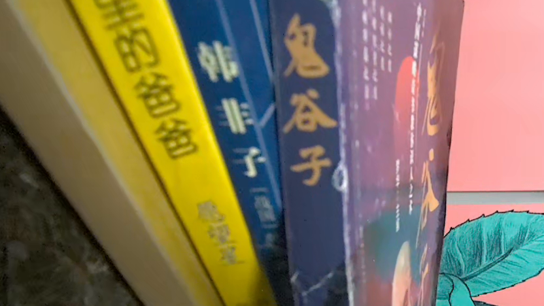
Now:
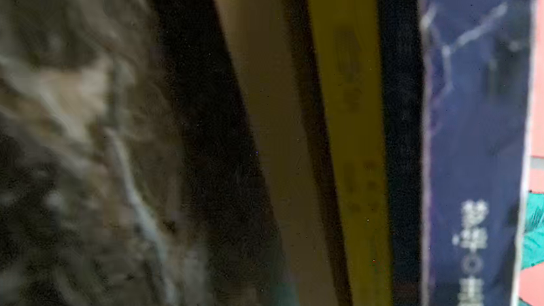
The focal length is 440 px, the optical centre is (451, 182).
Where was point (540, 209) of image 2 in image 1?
[524, 227]
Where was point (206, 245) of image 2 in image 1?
out of view
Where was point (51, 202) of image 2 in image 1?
out of view
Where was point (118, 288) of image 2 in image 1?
out of view
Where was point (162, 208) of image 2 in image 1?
out of view
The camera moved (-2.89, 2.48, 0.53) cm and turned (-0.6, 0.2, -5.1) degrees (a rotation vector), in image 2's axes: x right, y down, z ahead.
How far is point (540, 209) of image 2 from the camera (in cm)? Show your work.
Same point in image 1: (524, 227)
Lens distortion: small
With the camera's turn undone = (524, 227) rotated by (0.6, -0.2, 5.1) degrees = (518, 229)
Disparity in x = 518 - 540 = -22 px
Pixels from centre = 518 - 451 = 67 px
Depth = (focal length * move right - pixels from centre * move ahead) / disparity = (440 * (-2.89) - 67 * 0.53) / (-22) = (-1271.6 - 35.51) / (-22) = -1307.11 / (-22) = 59.4 cm
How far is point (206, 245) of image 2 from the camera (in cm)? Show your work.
Same point in image 1: out of view, so can't triangulate
Estimated depth ≈ 12.1 cm
